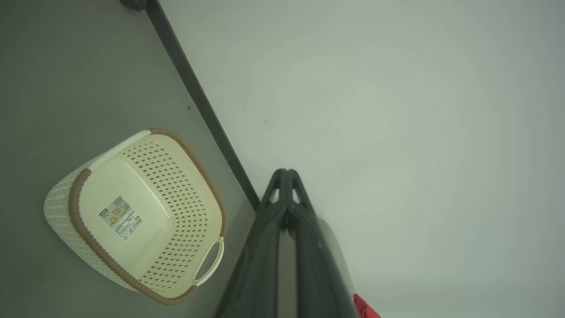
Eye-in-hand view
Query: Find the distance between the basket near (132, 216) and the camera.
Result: Maybe 18 inches.
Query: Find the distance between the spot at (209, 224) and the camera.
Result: Maybe 20 inches.
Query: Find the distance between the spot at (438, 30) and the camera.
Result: Maybe 18 inches.
